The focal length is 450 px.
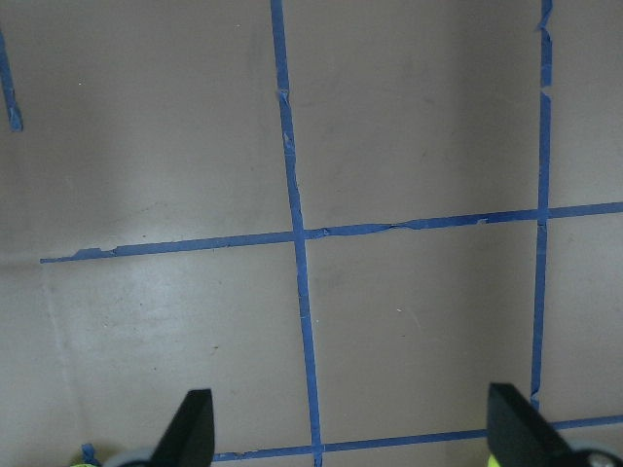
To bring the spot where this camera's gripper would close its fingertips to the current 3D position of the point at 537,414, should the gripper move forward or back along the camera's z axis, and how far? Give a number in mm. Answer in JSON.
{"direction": "back", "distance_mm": 38}

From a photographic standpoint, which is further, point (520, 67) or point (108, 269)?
point (108, 269)

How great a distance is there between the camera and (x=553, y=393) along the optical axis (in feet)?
1.59

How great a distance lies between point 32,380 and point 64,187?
0.682 ft

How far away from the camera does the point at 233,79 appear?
402 millimetres

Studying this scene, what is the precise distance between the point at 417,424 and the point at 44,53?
51.1 centimetres

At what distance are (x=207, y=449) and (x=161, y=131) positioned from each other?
0.33 meters

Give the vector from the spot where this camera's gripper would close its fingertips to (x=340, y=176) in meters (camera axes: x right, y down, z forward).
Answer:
(0.013, -0.111, 0.264)

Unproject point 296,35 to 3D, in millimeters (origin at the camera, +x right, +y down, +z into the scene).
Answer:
(-15, -173, 395)

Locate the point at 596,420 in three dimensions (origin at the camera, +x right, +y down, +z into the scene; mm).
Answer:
(311, 206, 494)

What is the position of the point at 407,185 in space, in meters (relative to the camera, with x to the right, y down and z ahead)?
(0.089, -0.046, 0.428)

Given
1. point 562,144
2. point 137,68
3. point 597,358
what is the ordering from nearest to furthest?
point 137,68, point 562,144, point 597,358

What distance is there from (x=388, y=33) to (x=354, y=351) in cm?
30.6

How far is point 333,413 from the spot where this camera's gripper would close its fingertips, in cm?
34.8

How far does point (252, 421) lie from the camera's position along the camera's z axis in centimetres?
48.1

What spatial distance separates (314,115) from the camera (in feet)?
1.35

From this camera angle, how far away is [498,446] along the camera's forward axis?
0.14m

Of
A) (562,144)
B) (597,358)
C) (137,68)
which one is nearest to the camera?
(137,68)

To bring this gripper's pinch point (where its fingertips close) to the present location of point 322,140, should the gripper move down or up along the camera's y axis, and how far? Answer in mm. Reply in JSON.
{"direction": "up", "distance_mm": 143}

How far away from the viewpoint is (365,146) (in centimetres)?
41.8

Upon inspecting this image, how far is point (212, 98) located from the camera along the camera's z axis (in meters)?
0.41

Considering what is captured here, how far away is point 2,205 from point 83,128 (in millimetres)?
109

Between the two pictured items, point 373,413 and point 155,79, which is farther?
point 373,413

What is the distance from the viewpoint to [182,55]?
396 mm

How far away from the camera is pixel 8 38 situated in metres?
0.39

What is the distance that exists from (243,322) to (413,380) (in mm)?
188
